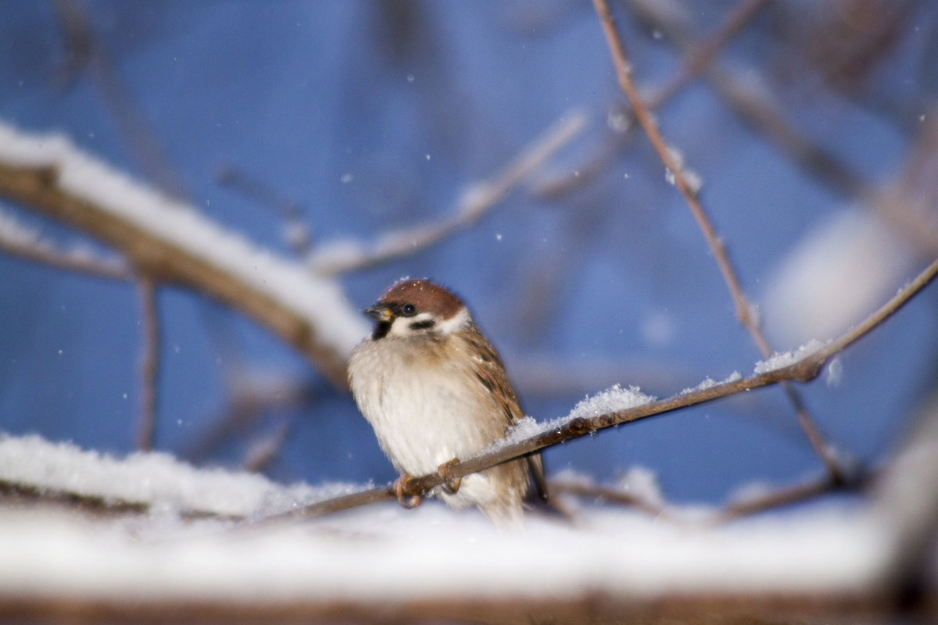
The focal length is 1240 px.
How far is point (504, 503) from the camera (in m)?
0.514
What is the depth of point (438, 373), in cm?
49.5
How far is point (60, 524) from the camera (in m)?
0.353
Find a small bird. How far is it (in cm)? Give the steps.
Position in the image: (440, 399)
Endpoints: (384, 294), (510, 525)
Span in pixels = √((510 - 384)² + (525 - 294)²) = 263 px
Actual span ≈ 10.5 cm
Distance = focal length · actual span / span in pixels = 1240 · 10.5 / 263 = 49.5 cm
